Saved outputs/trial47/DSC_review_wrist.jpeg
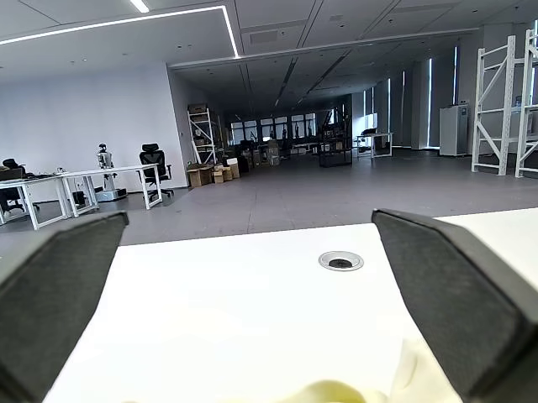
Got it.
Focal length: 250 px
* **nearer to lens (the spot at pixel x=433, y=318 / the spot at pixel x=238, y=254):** the spot at pixel x=433, y=318
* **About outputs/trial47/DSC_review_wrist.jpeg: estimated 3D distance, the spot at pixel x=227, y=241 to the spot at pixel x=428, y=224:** 0.471 m
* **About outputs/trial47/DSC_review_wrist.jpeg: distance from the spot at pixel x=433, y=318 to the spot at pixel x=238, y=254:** 0.406 m
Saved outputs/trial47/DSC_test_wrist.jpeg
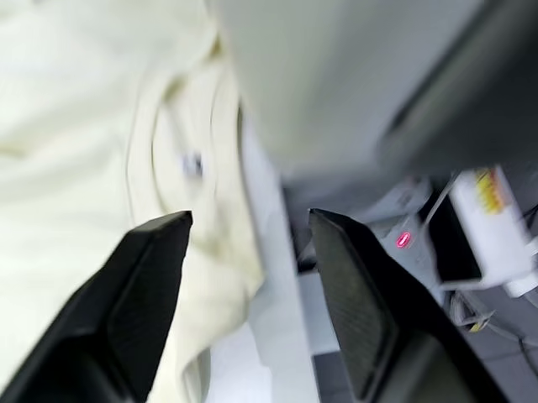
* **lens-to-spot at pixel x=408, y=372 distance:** 0.053 m
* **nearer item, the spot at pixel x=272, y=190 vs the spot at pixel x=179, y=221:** the spot at pixel x=179, y=221
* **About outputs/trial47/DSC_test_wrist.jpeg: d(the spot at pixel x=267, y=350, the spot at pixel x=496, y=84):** 0.169 m
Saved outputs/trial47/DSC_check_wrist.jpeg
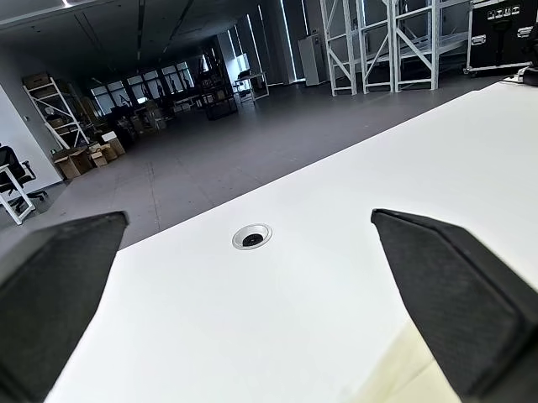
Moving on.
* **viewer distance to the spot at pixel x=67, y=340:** 0.064 m
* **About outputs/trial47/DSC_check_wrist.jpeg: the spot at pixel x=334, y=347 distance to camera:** 0.222 m
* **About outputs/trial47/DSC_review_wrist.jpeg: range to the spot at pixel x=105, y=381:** 0.228 m
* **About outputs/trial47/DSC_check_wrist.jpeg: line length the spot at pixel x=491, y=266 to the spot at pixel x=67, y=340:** 0.100 m
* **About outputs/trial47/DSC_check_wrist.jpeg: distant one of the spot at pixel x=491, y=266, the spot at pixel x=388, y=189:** the spot at pixel x=388, y=189
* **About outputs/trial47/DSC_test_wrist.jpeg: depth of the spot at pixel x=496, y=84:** 0.099 m
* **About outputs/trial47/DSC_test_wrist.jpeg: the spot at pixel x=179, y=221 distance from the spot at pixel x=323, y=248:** 0.052 m
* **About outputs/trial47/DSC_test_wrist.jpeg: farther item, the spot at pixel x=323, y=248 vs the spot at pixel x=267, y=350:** the spot at pixel x=267, y=350
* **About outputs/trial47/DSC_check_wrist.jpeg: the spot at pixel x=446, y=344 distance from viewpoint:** 0.061 m
